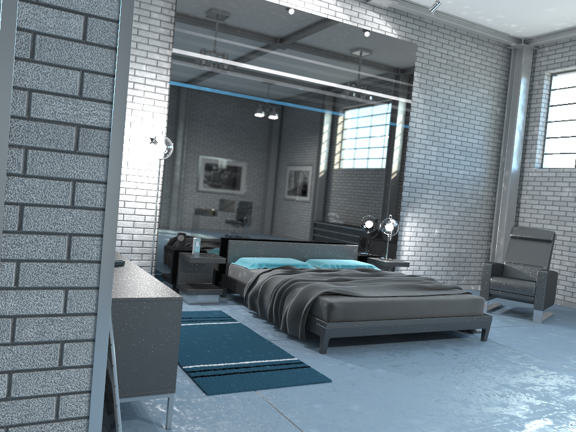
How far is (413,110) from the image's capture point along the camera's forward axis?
7.70m

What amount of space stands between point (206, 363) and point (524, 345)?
10.5 feet

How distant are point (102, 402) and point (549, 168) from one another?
8057mm

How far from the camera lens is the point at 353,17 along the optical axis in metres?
7.09

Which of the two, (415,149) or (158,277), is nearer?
(158,277)

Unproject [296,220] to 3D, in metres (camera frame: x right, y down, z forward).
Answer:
(0.10, 0.05, 6.75)

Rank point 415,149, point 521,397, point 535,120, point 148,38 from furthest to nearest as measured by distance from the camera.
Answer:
point 535,120
point 415,149
point 148,38
point 521,397

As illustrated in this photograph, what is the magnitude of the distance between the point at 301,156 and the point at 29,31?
17.8ft

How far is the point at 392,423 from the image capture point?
9.96ft

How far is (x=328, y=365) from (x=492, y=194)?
18.8ft

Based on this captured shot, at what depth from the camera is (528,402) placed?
357 cm

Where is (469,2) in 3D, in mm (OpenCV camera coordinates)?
(2403, -2831, 7068)

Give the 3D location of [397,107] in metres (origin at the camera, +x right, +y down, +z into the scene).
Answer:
(1.51, -1.50, 7.37)

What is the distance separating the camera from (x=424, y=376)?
394 cm

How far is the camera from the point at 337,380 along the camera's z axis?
369 centimetres

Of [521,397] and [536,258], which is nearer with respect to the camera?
[521,397]

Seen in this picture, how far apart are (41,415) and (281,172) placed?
17.4 feet

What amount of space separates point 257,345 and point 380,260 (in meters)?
3.03

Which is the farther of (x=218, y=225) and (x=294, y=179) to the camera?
(x=294, y=179)

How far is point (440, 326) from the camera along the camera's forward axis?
483 centimetres

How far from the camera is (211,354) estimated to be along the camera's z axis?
3.99m

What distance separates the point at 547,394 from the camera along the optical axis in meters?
3.76

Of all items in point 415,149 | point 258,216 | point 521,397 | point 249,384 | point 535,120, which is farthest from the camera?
point 535,120
